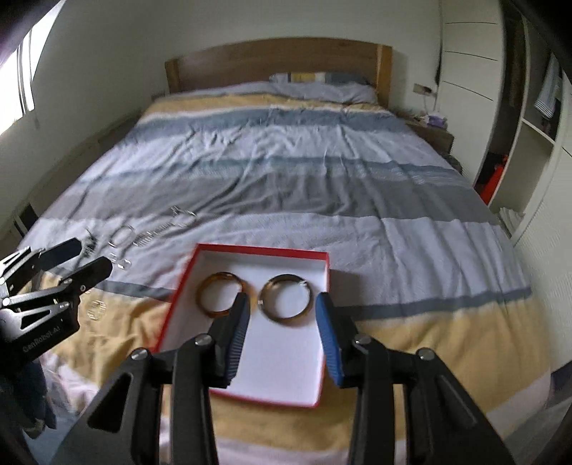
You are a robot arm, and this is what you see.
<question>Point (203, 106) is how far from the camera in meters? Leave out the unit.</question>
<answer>1.158</answer>
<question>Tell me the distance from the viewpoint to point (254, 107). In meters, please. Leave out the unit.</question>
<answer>1.077</answer>
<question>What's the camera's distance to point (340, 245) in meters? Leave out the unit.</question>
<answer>0.356</answer>
